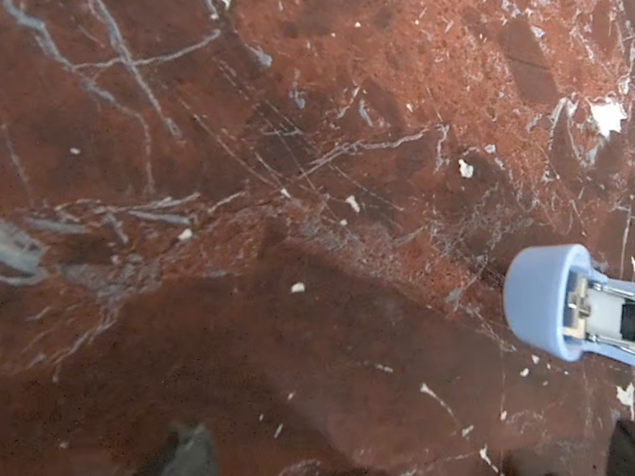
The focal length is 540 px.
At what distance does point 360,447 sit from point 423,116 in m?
0.088

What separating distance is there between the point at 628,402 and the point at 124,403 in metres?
0.173

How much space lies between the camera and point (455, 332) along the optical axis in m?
0.168

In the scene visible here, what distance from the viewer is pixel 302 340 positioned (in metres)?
0.148

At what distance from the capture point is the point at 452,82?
0.168m

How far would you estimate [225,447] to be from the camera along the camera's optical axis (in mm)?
141

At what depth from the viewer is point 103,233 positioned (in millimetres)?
129

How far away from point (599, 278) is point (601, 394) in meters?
0.049

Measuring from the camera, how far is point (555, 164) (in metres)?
0.187

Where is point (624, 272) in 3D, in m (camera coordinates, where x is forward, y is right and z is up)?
(0.202, 0.120, -0.013)

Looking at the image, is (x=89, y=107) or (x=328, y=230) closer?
(x=89, y=107)

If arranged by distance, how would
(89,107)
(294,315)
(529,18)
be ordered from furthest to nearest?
1. (529,18)
2. (294,315)
3. (89,107)

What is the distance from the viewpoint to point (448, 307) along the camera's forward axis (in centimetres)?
16.7

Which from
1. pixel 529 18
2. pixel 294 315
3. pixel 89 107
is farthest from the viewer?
pixel 529 18

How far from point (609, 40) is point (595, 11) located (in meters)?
0.013

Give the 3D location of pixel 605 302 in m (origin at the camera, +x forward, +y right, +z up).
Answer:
(0.175, 0.096, -0.020)

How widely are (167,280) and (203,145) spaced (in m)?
0.030

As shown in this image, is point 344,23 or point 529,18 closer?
point 344,23

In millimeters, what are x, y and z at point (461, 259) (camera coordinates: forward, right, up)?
(169, 45, -6)

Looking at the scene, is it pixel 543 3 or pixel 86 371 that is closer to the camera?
pixel 86 371

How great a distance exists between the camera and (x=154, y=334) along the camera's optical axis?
0.134 metres

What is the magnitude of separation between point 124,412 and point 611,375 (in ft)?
0.535

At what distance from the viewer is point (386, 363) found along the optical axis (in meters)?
0.158
